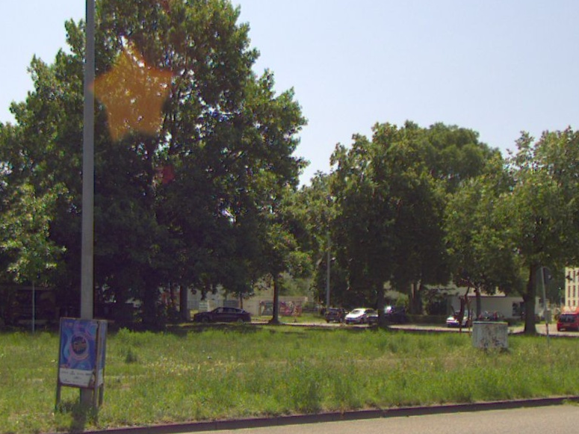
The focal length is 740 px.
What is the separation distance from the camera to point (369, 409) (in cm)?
1131

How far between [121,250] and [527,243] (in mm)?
22632

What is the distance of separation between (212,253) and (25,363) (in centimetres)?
2453

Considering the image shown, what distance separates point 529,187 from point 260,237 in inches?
603

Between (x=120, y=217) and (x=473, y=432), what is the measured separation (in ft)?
95.7

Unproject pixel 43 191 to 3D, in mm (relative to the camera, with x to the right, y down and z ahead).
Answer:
(-12284, -1286, 35668)

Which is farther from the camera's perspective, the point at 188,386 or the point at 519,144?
the point at 519,144

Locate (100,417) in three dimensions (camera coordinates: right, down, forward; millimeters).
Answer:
(-2360, 2403, 8836)

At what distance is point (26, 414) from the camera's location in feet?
27.8

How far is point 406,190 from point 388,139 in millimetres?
4235

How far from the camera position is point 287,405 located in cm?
1051

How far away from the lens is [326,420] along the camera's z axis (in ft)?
33.0

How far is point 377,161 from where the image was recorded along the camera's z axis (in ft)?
169

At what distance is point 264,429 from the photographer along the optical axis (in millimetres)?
9151

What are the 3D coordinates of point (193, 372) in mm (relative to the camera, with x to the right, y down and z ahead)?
(-1532, 2386, 11573)

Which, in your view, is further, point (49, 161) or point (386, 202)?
point (386, 202)

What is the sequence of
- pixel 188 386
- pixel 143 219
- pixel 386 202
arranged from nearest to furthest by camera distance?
pixel 188 386, pixel 143 219, pixel 386 202

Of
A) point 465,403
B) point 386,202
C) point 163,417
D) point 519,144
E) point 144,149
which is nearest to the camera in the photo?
point 163,417

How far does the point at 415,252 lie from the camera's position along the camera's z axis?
50.6 m

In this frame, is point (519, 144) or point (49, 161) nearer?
point (49, 161)

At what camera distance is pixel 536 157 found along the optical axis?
157 feet

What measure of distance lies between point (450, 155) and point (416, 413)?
71.3 meters

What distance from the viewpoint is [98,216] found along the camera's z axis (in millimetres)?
37366
